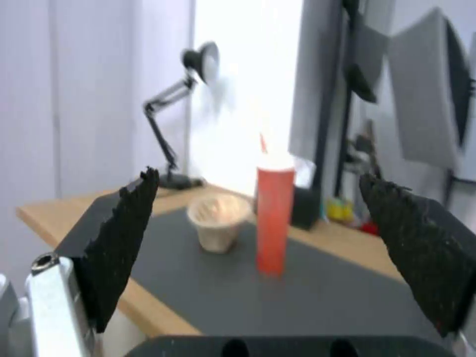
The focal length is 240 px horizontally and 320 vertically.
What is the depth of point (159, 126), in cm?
129.2
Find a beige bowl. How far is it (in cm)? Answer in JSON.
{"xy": [218, 214], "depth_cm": 68.1}
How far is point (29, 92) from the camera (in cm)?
97.0
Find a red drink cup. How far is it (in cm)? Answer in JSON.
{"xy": [275, 170], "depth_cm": 46.5}
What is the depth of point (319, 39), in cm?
101.7
